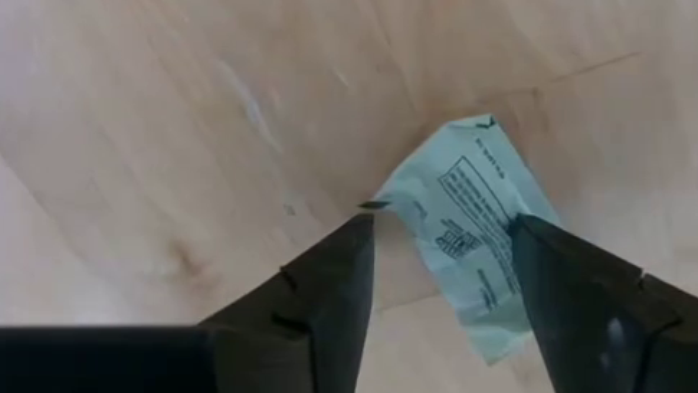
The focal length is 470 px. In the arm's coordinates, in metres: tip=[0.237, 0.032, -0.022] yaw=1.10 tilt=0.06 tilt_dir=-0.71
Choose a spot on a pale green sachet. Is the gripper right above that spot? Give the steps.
Pale green sachet: at (481, 244)
Where the gripper would land: (446, 231)
Offset right in the image ≈ 0.007 m
Offset up in the image ≈ 0.000 m
Image right, in the arm's axes = (cos(yaw), sin(yaw)) = (cos(1.10), sin(1.10)) = (0.454, 0.891)
Image up, in the arm's axes = (-sin(yaw), cos(yaw)) = (-0.891, 0.454)
Move = offset right * image right + offset up * image up = 0.007 * (0.454, 0.891) + 0.000 * (-0.891, 0.454) = (0.003, 0.006) m
New position = tip + move = (0.237, 0.032) + (0.003, 0.006) = (0.240, 0.038) m
Distance to move = sqrt(0.003^2 + 0.006^2) = 0.007 m
Lined up (within 0.02 m)? 0.007 < 0.02, so yes
